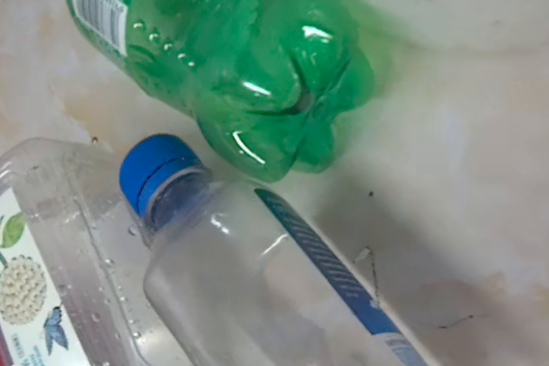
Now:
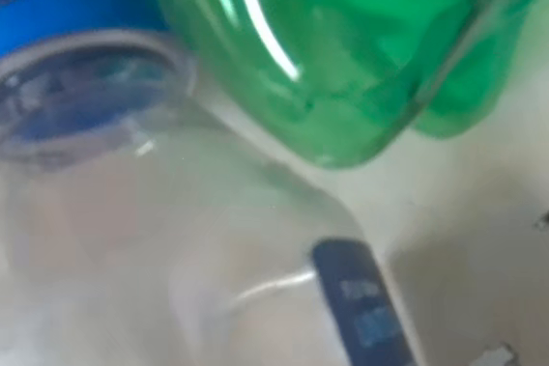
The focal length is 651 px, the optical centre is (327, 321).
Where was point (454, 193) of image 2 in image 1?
[336, 195]
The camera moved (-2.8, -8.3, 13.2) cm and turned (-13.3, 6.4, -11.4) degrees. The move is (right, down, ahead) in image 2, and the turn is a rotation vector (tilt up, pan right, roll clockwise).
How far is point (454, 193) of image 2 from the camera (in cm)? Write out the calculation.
Match in image 1: (336, 195)
Lens distortion: small, but non-square pixels can throw off triangulation
Estimated depth ≈ 9.9 cm
